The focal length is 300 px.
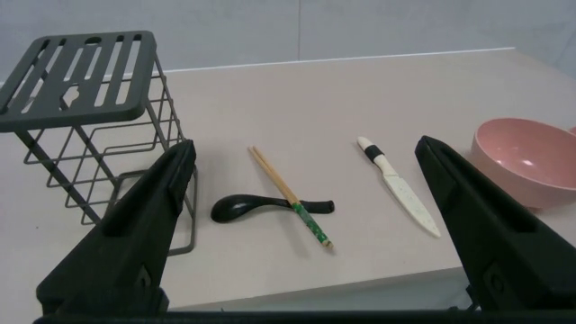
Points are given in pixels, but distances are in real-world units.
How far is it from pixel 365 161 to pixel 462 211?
384mm

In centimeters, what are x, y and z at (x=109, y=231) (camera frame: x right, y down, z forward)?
(-4.9, 1.8, 8.1)

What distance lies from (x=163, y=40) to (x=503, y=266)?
2.587 feet

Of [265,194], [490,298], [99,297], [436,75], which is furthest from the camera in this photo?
[436,75]

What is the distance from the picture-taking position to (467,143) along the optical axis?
19.97 inches

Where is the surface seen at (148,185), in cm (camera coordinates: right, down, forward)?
(-4.6, 0.6, 9.8)

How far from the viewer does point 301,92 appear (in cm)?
65.4

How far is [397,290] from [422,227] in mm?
86

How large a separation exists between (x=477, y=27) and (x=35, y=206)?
1041mm

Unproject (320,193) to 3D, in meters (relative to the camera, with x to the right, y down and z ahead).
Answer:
(0.047, 0.038, 0.424)

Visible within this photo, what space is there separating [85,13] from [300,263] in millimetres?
710

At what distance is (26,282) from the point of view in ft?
1.09

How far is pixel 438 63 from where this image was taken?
30.29 inches

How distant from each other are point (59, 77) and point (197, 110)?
0.34m

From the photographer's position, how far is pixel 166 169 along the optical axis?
0.11m

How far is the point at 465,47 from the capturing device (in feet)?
2.72

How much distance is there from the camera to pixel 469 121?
1.838 ft

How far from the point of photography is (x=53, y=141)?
0.52 m

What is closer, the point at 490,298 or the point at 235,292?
the point at 490,298

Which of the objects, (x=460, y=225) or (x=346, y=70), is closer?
(x=460, y=225)

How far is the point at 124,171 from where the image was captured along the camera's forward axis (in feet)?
1.50

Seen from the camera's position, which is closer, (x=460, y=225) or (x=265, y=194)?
(x=460, y=225)

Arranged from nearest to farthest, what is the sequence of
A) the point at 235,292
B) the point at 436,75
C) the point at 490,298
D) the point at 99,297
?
the point at 99,297 < the point at 490,298 < the point at 235,292 < the point at 436,75
